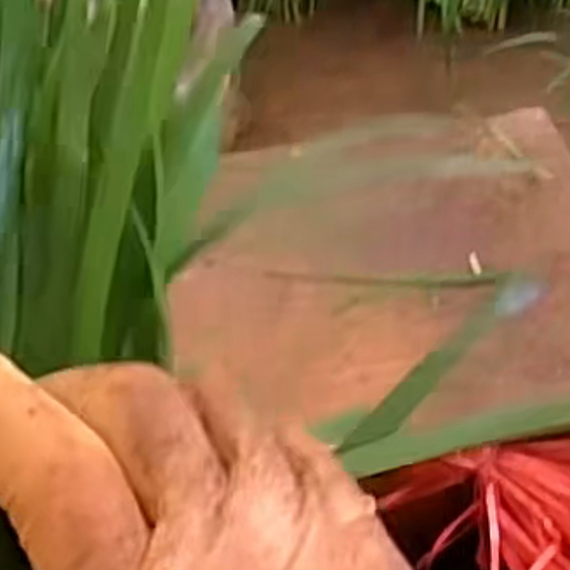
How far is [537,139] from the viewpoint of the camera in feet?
2.859

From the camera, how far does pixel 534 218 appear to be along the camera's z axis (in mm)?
815

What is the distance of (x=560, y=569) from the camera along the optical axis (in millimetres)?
675

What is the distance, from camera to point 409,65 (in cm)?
143.3

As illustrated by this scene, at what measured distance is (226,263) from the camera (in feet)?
2.599

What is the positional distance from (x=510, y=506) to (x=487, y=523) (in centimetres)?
1.9

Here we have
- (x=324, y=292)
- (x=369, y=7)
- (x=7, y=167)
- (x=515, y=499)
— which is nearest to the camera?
(x=7, y=167)

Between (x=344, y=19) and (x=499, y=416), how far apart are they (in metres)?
1.008

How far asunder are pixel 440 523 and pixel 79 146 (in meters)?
0.535

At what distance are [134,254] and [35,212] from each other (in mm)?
23

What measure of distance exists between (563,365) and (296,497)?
0.556 metres

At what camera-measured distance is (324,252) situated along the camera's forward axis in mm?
807

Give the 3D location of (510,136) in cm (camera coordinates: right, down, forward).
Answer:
(18.2, -11.9, 88.2)

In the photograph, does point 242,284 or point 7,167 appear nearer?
point 7,167

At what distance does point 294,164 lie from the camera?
2.842 feet

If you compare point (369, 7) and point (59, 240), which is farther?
point (369, 7)

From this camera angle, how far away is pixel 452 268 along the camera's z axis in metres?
0.793

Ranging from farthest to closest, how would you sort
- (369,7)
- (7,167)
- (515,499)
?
1. (369,7)
2. (515,499)
3. (7,167)

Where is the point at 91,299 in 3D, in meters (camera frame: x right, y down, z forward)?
(-0.042, 0.003, 0.239)

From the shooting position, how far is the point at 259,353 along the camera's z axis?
29.24 inches

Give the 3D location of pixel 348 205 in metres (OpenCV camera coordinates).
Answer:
(0.048, -0.060, 0.832)

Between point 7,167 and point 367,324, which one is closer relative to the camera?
point 7,167

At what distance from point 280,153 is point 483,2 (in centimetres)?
76.4
